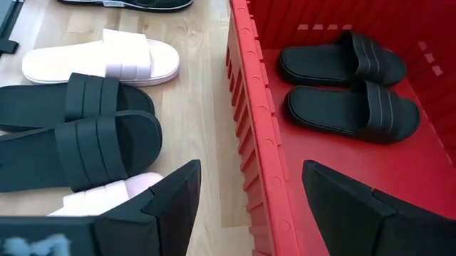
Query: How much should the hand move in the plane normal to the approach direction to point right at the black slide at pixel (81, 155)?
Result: It's 19.1 centimeters to the left and 7.2 centimeters down.
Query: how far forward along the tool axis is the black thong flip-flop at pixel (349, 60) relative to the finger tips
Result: 38.0 centimeters along the approach axis.
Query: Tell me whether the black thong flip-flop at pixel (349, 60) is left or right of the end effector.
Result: right
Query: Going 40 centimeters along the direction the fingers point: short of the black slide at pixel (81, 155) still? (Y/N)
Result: N
